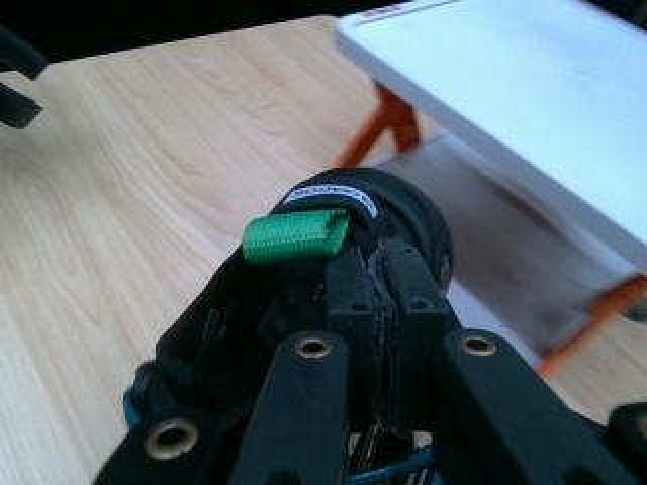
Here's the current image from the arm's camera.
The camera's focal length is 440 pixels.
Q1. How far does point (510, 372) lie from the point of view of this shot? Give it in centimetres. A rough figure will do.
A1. 6

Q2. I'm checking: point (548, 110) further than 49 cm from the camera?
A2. No

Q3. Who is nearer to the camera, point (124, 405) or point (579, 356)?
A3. point (124, 405)

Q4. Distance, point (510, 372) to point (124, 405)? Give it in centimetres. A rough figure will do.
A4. 20

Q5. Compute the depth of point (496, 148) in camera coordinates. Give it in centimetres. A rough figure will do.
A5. 23

